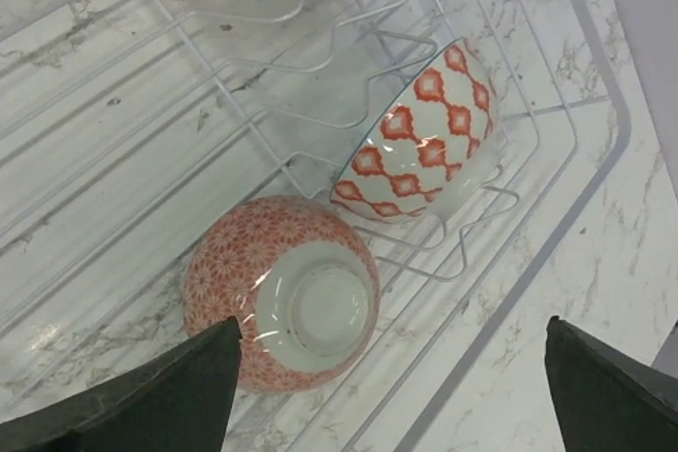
Would the orange-red floral bowl @ [286, 298] remain out of reach after the fingertips travel 0.19 metres straight toward it?
A) Yes
B) No
Answer:
B
Is the straight-line distance between the gripper's fingertips and the red-white patterned bowl @ [421, 134] at most 0.07 metres?
A) Yes
B) No
Answer:
B
